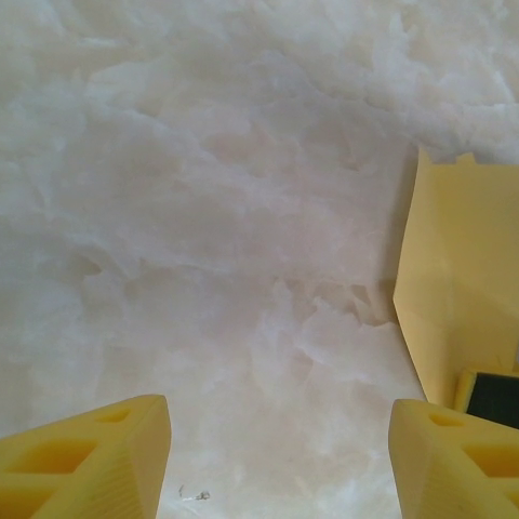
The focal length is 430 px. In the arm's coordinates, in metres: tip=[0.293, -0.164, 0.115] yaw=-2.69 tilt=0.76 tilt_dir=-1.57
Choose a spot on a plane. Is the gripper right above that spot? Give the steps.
Plane: at (474, 271)
Spot straight below the gripper: (191, 385)
Offset right in the image ≈ 0.163 m
Offset up in the image ≈ 0.062 m
Image right, in the arm's axes = (cos(yaw), sin(yaw)) = (cos(-2.69), sin(-2.69)) = (-0.900, -0.436)
Image up, in the arm's axes = (-sin(yaw), cos(yaw)) = (0.436, -0.900)
Move = offset right · image right + offset up · image up = 0.163 · (-0.900, -0.436) + 0.062 · (0.436, -0.900) = (-0.120, -0.127) m
Target = tip + move = (0.293, -0.164) + (-0.120, -0.127) = (0.173, -0.291) m
Distance to move = √((-0.120)² + (-0.127)²) = 0.175 m
Lined up (within 0.02 m)? 0.175 ≥ 0.02, so no
